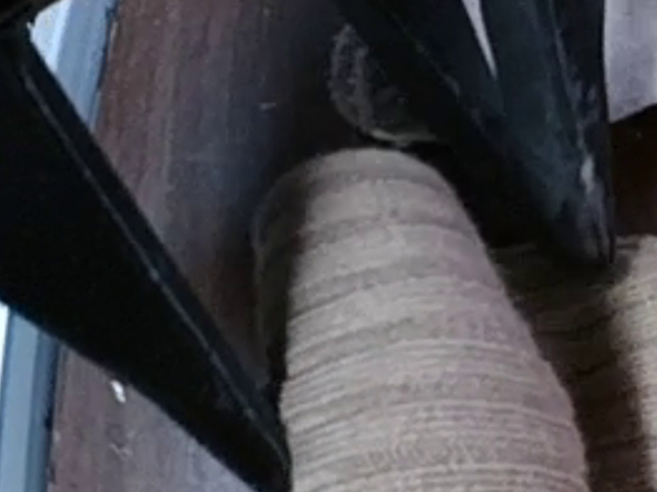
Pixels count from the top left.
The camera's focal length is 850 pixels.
How far back from the lens is the spot at pixel x=432, y=194, in mm? Digits only.
98

How far back from the lens is the spot at pixel x=154, y=184, in mm? Digits only.
157

How far back from the lens is the spot at pixel x=633, y=189, in mm? Digits only.
123

